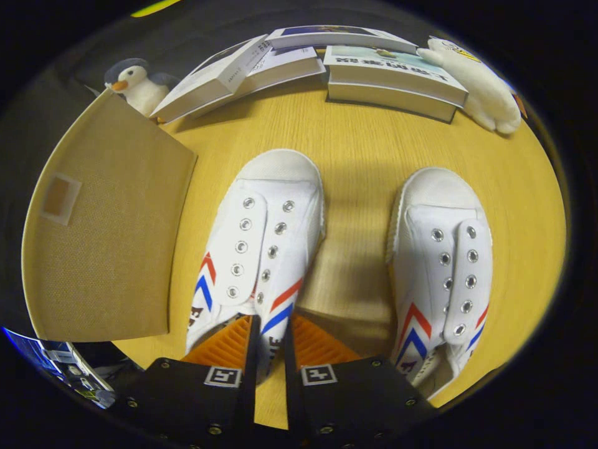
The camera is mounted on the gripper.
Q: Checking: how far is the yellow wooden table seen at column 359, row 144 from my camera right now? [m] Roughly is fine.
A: 0.19
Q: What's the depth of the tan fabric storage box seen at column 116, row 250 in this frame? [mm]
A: 122
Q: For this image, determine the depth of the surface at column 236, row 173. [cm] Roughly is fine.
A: 22
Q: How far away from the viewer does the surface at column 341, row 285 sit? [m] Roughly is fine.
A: 0.16
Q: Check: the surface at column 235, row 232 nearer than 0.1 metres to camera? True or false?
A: false
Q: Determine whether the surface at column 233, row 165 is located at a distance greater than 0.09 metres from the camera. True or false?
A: true
